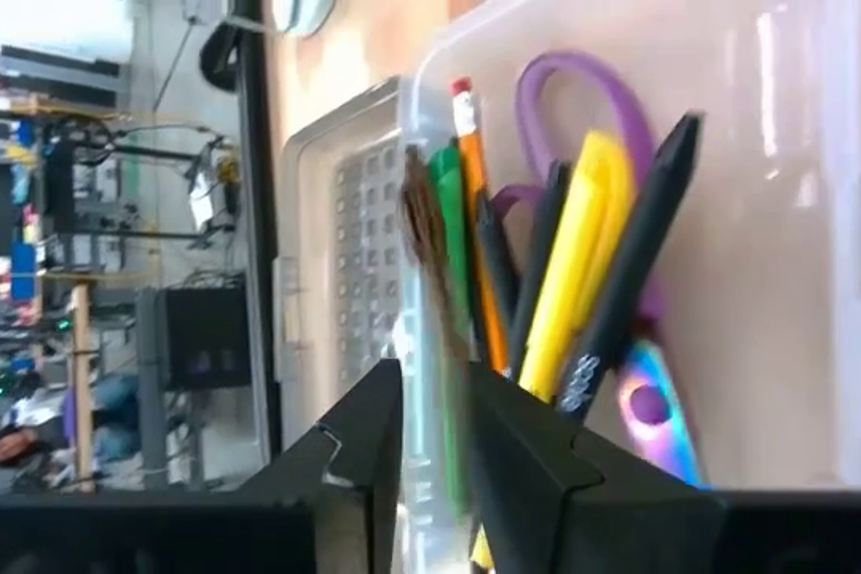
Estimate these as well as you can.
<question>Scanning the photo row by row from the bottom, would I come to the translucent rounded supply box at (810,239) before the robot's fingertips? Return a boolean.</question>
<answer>false</answer>
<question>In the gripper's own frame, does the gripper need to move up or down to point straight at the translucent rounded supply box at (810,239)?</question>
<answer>up</answer>
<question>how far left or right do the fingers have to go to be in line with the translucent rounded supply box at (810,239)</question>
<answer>9.6 centimetres to the right</answer>
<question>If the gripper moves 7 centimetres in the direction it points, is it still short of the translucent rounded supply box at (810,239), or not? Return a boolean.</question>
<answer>false</answer>
